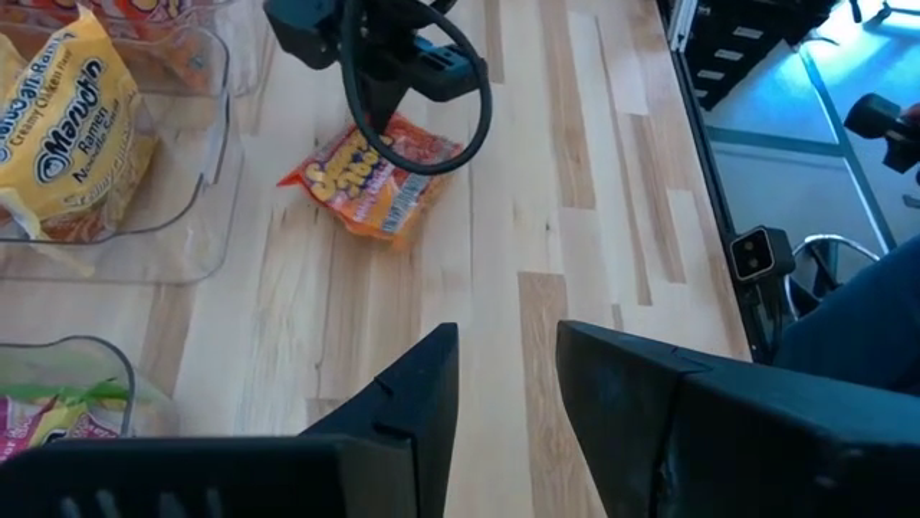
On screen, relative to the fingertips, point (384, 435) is lower.
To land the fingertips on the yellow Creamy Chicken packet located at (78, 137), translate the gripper 25.5 centimetres to the left, 3.1 centimetres up and 20.3 centimetres forward.
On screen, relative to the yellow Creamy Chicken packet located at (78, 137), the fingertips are lower.
